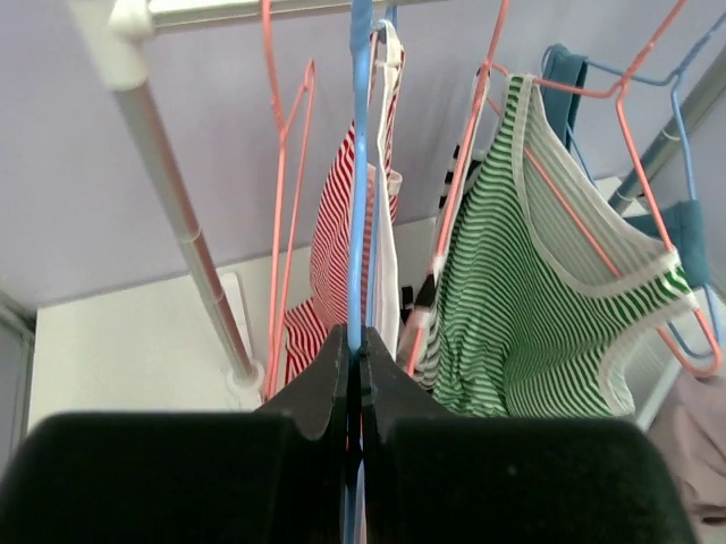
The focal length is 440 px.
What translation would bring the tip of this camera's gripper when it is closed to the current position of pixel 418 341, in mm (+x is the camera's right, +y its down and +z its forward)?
(41, 29, 179)

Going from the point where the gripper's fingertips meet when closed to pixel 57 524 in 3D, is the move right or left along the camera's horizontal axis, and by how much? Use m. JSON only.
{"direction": "left", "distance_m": 0.019}

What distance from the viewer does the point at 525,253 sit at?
522 millimetres

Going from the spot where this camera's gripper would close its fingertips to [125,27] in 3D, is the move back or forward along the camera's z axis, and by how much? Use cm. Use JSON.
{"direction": "forward", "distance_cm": 6.6}

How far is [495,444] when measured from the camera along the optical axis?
3.3cm

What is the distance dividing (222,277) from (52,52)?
0.385m

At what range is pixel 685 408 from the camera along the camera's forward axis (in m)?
0.539

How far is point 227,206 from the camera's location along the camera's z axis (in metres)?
0.648

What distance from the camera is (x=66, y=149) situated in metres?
0.493

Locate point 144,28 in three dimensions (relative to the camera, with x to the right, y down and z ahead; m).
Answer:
(-0.110, -0.124, 0.219)

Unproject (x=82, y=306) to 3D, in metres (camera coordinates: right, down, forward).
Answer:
(-0.454, 0.049, 0.705)

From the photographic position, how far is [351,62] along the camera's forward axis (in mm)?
514

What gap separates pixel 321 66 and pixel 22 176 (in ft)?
1.206

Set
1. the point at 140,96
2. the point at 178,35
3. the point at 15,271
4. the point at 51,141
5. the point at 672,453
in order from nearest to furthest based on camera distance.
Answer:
the point at 140,96, the point at 178,35, the point at 51,141, the point at 672,453, the point at 15,271

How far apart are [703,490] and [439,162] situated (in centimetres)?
54.4

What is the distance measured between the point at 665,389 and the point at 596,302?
251mm

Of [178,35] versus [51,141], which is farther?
[51,141]

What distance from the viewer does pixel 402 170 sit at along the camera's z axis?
0.697 metres

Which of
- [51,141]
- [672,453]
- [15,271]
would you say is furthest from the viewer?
[15,271]

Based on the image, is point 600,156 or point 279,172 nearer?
point 279,172

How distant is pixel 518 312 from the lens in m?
0.580

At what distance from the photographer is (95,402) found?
62.5 centimetres

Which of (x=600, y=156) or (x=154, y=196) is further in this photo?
(x=600, y=156)

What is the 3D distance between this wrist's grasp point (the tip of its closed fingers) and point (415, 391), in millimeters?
63

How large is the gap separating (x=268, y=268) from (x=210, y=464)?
2.434 feet

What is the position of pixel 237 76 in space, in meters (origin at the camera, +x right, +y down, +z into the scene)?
(-0.140, -0.221, 0.485)

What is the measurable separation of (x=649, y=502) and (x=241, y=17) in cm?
27.1
